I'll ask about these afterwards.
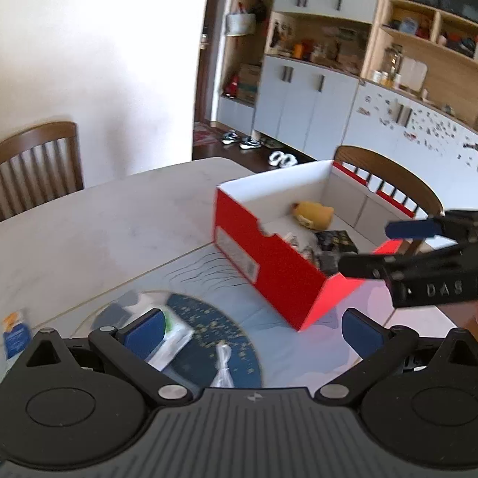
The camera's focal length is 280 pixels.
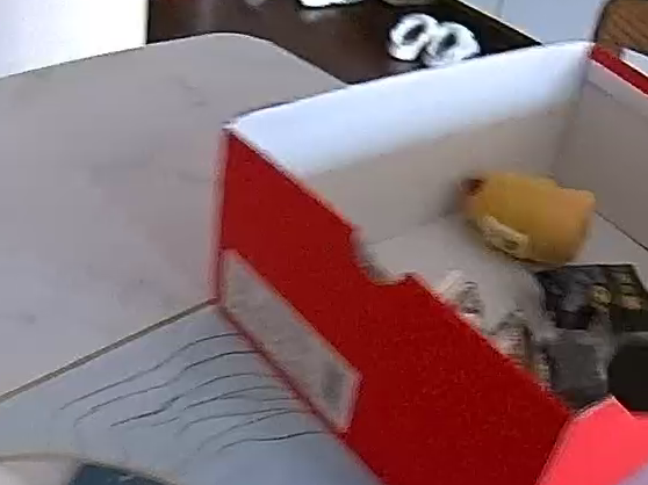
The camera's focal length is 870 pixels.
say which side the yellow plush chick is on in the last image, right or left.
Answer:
right
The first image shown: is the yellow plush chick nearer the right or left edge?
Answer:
right
